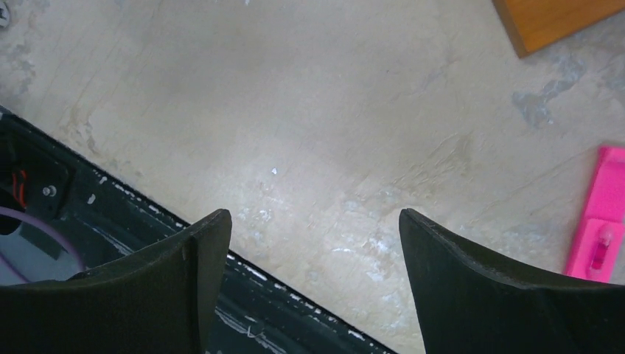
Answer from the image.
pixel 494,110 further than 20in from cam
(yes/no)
no
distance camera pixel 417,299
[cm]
That's 12.6cm.
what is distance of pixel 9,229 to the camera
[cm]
Close to 40.4cm.
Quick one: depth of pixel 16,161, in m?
It's 0.379m away.
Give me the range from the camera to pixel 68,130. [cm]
37.7cm or so.
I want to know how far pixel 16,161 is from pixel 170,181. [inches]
Roughly 8.1in.
